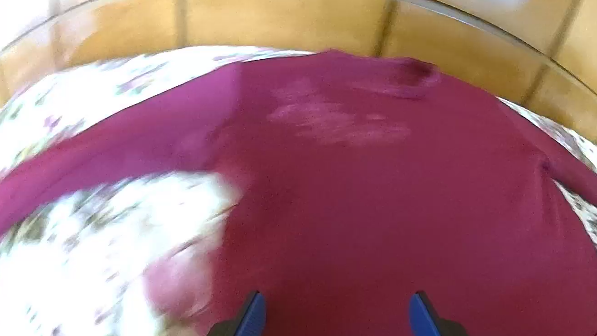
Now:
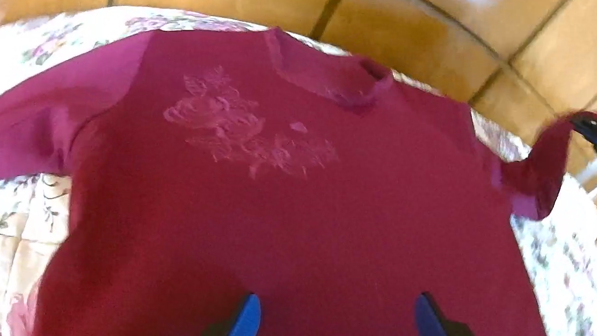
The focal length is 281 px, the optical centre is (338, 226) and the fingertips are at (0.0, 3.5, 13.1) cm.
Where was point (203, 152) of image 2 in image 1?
[309, 140]
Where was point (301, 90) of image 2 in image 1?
[367, 91]
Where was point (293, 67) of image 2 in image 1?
[357, 75]
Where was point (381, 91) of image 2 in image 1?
[429, 85]
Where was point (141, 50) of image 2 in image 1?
[238, 76]
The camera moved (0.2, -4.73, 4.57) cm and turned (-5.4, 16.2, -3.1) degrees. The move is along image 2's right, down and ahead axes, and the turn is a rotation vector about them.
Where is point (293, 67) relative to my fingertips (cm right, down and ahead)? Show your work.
Same point in image 1: (357, 75)
Lens distortion: too large to triangulate
Estimated depth ≈ 24.3 cm
Right of the camera ≈ -4.5 cm
Down from the camera ≈ -15.7 cm
From the fingertips = (right, down, depth) - fingertips = (-4.5, -15.7, 24.3) - (0.0, 3.5, 13.1) = (-4.5, -19.2, 11.2) cm
Between the fingers? no
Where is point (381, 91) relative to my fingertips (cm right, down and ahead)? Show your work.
Same point in image 1: (429, 85)
Lens distortion: too large to triangulate
Estimated depth ≈ 27.7 cm
Right of the camera ≈ 4.7 cm
Down from the camera ≈ -14.6 cm
From the fingertips = (right, down, depth) - fingertips = (4.7, -14.6, 27.7) - (0.0, 3.5, 13.1) = (4.7, -18.1, 14.6) cm
Between the fingers? no
